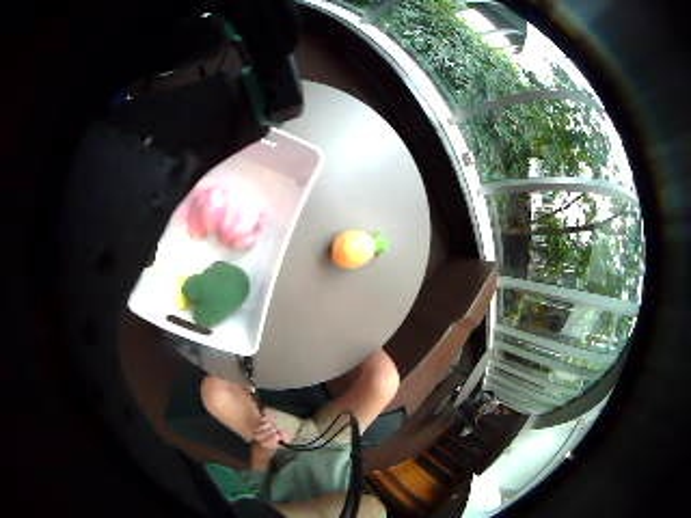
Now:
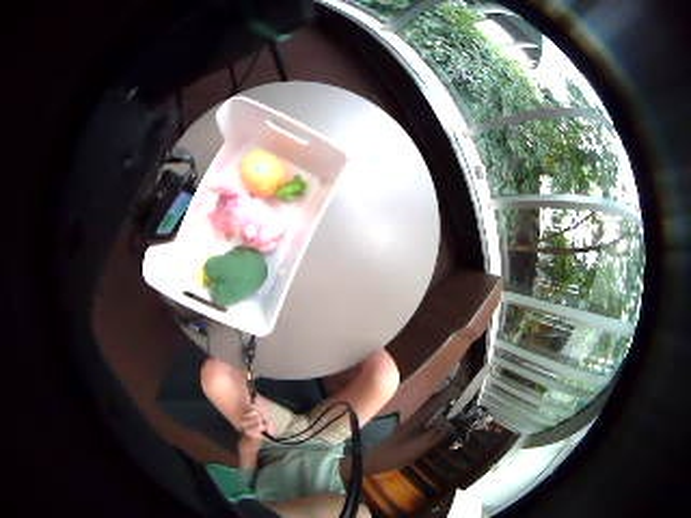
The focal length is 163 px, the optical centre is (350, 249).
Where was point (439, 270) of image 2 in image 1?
[432, 261]
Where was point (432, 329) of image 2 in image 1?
[431, 321]
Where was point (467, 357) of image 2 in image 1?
[468, 344]
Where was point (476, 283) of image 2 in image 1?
[470, 272]
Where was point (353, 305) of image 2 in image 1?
[345, 308]
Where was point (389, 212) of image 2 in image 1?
[375, 208]
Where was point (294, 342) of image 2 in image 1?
[288, 351]
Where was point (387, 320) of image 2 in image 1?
[383, 320]
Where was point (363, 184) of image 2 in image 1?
[345, 181]
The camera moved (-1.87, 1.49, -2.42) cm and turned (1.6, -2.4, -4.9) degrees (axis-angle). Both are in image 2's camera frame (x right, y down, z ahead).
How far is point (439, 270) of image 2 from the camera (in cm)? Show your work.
Same point in image 1: (432, 261)
Lens distortion: too large to triangulate
Estimated depth ≈ 135.2 cm
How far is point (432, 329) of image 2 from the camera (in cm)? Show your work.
Same point in image 1: (431, 321)
Lens distortion: too large to triangulate
Estimated depth ≈ 94.4 cm
